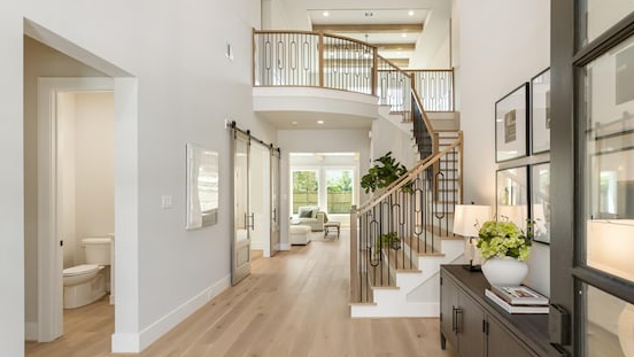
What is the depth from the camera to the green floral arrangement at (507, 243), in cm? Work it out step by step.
Edge pixels: (477, 242), (531, 242)
True size parallel to the image plane ~ 34.0 cm
Size in pixels = 531 - 477 = 54 px
Focal length ~ 350 px
Depth = focal length * true size / size in pixels = 350 * 34.0 / 54 = 220.4 cm
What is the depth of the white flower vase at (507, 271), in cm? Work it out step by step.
Edge pixels: (481, 270), (528, 270)
True size parallel to the image plane ~ 28.9 cm
Size in pixels = 528 - 481 = 47 px
Depth = focal length * true size / size in pixels = 350 * 28.9 / 47 = 215.2 cm
